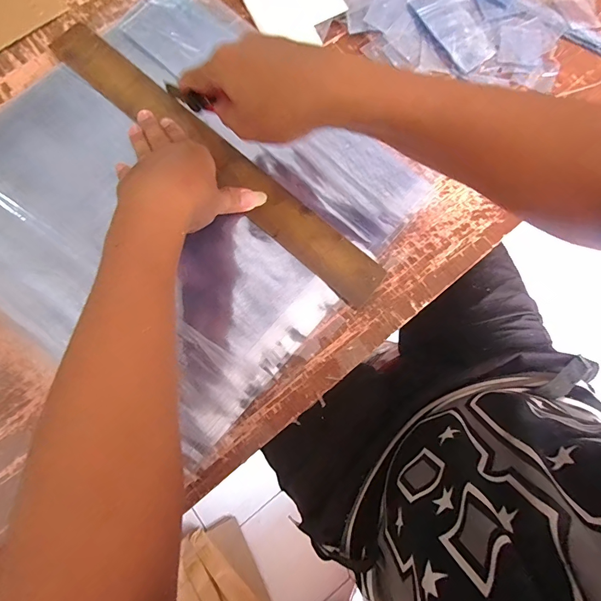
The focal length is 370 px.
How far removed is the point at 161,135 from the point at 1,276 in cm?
20.3

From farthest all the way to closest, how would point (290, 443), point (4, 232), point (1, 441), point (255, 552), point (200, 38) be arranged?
point (255, 552) > point (290, 443) > point (200, 38) > point (4, 232) > point (1, 441)

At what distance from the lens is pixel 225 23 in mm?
423

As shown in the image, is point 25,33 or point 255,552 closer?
point 25,33

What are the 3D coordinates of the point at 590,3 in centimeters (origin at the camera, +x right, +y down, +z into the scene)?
(35.0, -35.9, 45.1)

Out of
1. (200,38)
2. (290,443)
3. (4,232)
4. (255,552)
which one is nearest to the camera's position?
(4,232)

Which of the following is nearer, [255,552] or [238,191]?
[238,191]

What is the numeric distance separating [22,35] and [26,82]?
6.0 centimetres

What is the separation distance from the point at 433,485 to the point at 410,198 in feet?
0.895

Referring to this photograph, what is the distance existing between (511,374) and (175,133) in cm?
49.7

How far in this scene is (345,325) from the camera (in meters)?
0.367

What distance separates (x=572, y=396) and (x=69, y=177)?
0.633 metres

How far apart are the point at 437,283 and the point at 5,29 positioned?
549mm

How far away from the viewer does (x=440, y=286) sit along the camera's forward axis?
0.379m

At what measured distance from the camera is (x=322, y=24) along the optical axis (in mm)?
438

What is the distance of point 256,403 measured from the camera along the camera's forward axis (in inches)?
13.68

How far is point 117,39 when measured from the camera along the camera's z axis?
41.7cm

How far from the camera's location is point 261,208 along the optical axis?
14.82 inches

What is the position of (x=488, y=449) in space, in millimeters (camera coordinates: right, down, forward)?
(165, 130, 328)

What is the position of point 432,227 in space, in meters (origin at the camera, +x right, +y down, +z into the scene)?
(0.138, -0.076, 0.391)

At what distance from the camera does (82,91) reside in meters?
0.401

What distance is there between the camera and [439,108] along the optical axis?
9.59 inches
